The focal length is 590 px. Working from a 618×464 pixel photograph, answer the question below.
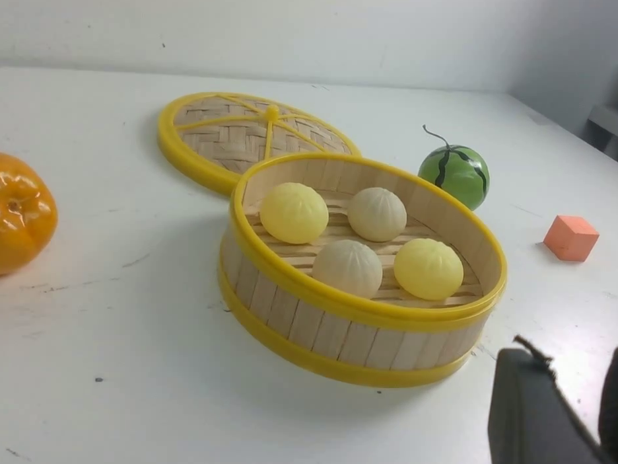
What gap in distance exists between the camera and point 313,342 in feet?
1.286

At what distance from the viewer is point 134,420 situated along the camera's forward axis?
13.33 inches

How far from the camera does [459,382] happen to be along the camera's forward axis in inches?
16.80

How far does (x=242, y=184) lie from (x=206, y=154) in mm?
132

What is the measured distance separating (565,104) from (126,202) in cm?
101.6

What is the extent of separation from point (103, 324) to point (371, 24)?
64.5cm

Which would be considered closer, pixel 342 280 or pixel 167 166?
pixel 342 280

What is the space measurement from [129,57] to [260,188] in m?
0.347

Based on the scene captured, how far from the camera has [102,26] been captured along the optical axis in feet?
2.303

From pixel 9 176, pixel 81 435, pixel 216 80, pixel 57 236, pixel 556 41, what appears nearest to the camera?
pixel 81 435

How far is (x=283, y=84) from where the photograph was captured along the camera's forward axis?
2.814 feet

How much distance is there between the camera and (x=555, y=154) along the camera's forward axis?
3.005 ft

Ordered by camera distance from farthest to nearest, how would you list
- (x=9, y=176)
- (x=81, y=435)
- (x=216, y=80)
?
(x=216, y=80) → (x=9, y=176) → (x=81, y=435)

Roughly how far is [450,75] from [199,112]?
550 millimetres

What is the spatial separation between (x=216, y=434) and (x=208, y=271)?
15.0cm

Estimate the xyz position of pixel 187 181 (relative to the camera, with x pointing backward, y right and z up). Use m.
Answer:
(-0.568, -0.113, 0.047)

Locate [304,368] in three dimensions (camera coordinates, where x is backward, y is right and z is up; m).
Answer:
(-0.402, -0.003, -0.092)

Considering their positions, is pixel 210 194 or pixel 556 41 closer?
pixel 210 194

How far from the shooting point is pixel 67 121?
60.6 centimetres

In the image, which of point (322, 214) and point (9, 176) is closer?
point (9, 176)

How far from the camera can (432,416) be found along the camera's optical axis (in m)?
0.393

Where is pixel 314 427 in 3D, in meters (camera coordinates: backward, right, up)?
(-0.363, 0.003, -0.119)

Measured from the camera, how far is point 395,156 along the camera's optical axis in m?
0.744
